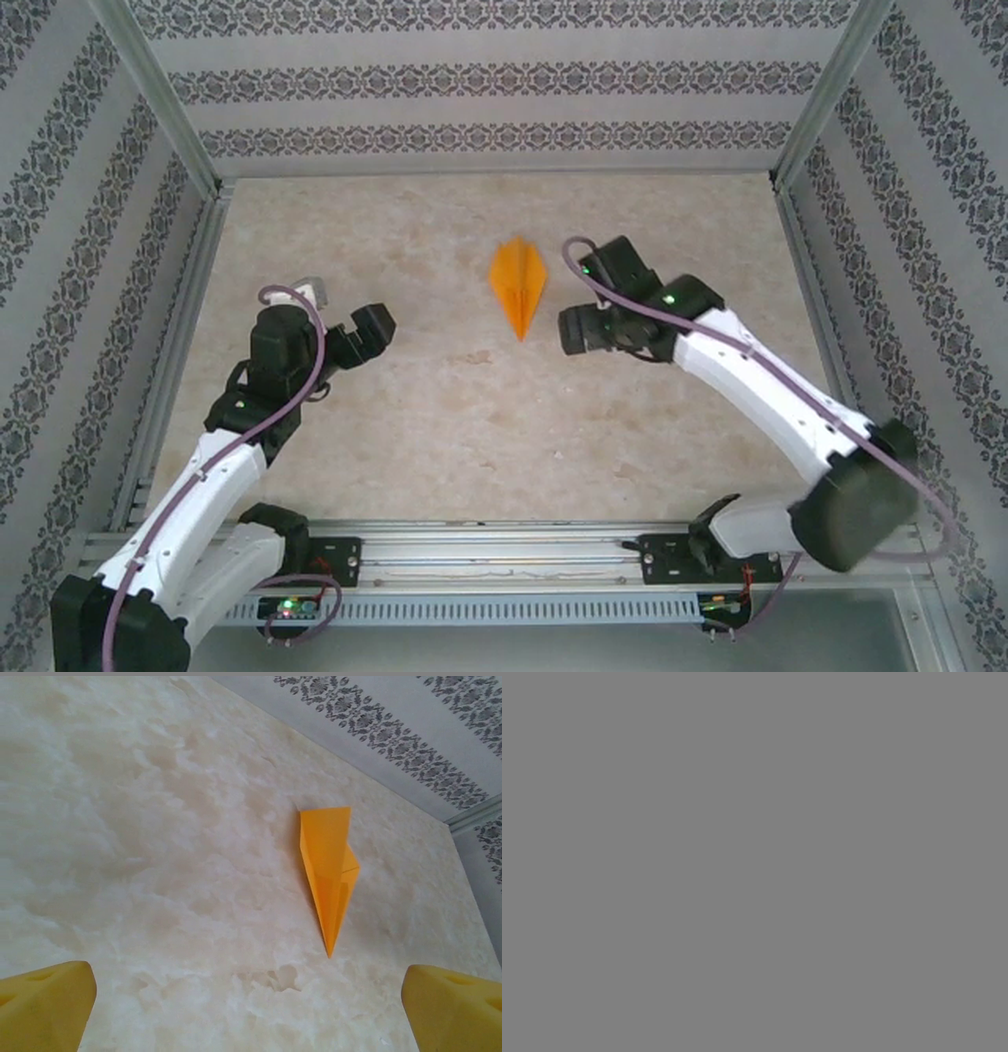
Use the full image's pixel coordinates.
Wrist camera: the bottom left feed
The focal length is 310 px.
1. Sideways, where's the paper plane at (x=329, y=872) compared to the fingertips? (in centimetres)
Right 10.2 cm
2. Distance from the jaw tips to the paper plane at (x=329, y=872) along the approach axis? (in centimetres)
27.4 cm
